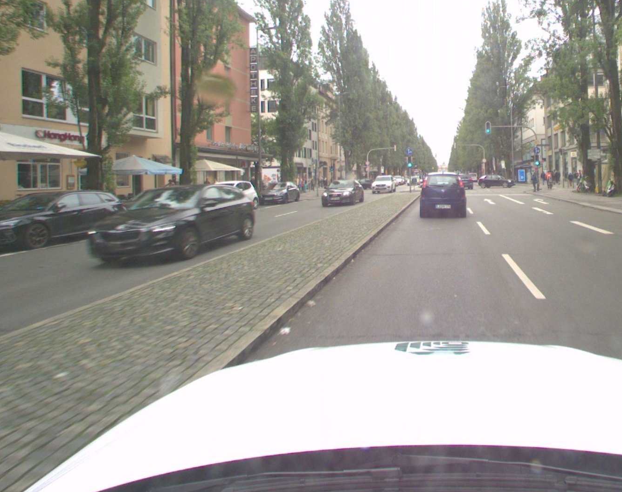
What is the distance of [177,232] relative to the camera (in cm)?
995

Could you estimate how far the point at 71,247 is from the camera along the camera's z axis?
13.6 meters

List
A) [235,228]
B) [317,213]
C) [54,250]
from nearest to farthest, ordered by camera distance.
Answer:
[235,228], [54,250], [317,213]

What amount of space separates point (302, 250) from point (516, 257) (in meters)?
3.93

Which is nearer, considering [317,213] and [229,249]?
[229,249]

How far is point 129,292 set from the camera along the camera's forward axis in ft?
21.8

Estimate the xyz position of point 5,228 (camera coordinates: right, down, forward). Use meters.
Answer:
(-7.07, -0.58, 13.23)

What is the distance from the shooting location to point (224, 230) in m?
11.3

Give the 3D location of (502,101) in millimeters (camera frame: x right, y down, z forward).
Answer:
(30283, -22248, 65220)

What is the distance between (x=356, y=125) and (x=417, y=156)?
124 ft

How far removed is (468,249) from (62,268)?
7.68 meters

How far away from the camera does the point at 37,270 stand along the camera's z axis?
1000cm

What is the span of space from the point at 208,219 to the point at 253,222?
213 cm

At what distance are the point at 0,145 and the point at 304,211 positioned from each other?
11.1 metres

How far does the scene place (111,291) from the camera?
7345 millimetres

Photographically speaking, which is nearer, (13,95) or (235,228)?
(235,228)

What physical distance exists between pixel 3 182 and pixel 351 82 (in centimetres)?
5658

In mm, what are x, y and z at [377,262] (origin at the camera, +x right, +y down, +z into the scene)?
(1181, 278, 7936)

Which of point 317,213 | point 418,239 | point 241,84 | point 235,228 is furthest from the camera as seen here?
point 241,84

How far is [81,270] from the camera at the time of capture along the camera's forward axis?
9.65 metres

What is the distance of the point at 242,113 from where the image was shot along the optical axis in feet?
158

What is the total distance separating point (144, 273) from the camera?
28.1 ft

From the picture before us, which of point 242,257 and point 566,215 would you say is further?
point 566,215
